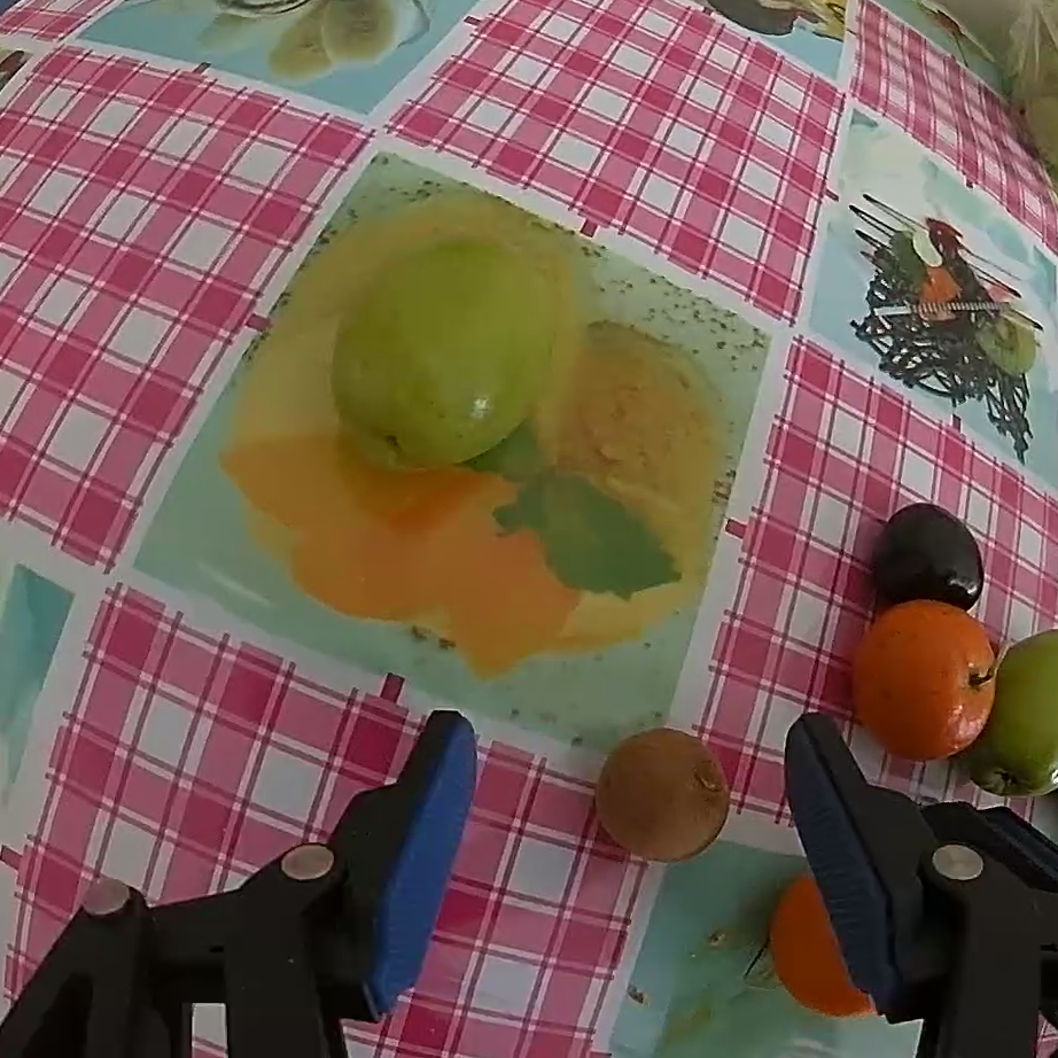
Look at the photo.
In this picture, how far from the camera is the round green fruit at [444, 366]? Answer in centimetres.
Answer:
Maybe 11.1 cm.
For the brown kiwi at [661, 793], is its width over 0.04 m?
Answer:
no
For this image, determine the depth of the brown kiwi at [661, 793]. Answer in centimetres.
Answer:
Maybe 11.9 cm.
